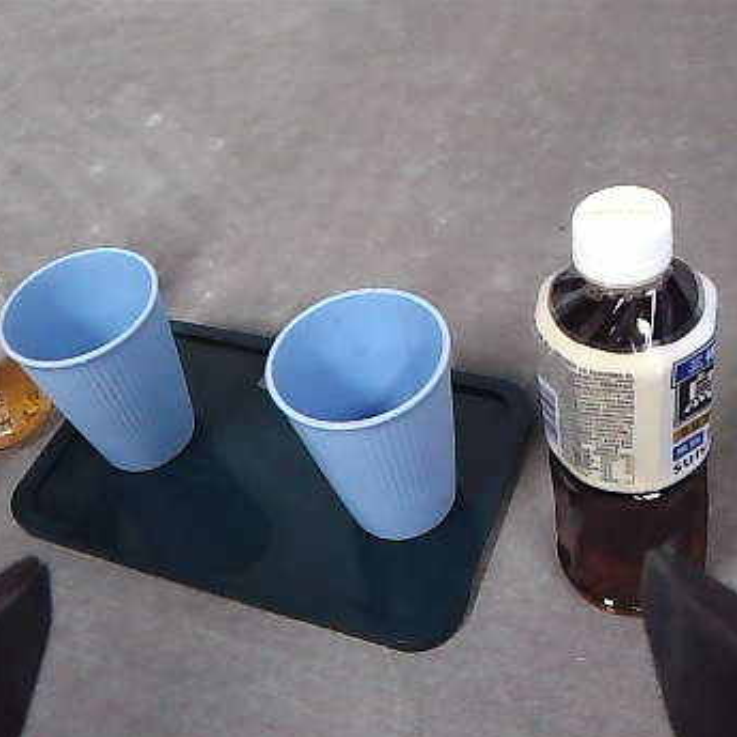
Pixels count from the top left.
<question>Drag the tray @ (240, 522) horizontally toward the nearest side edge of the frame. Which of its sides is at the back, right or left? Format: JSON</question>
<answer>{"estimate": "right"}</answer>
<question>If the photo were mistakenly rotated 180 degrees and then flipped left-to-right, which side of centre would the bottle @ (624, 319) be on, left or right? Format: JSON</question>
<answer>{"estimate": "right"}</answer>
